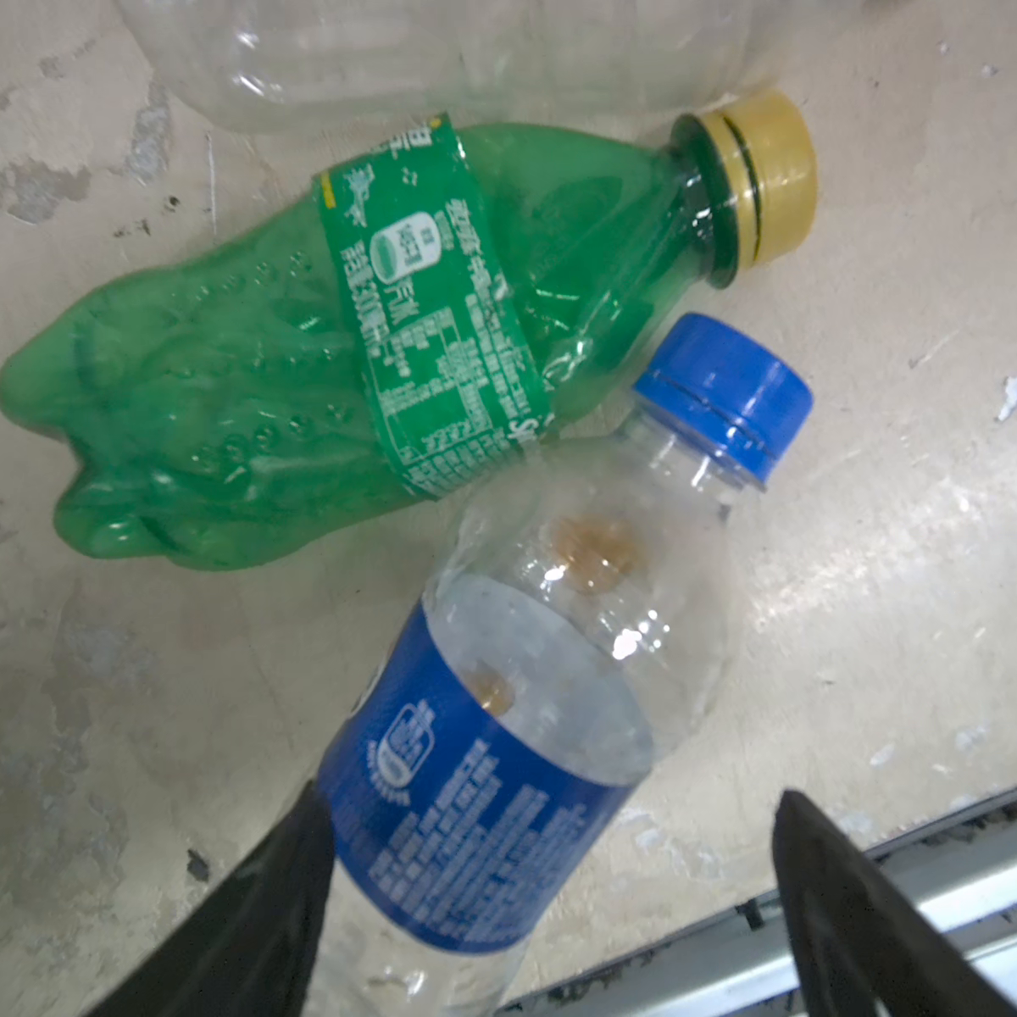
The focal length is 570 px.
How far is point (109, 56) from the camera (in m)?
0.149
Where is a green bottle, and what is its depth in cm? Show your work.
Pixel: (286, 386)
Opposite edges: (346, 163), (497, 457)
Span in the image = √((497 - 346)² + (457 - 163)²) = 331 px
Real span ≈ 6.2 cm
Depth = focal length × real span / span in the image = 570 × 6.2 / 331 = 10.7 cm
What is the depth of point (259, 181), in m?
0.148
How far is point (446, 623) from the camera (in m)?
0.100
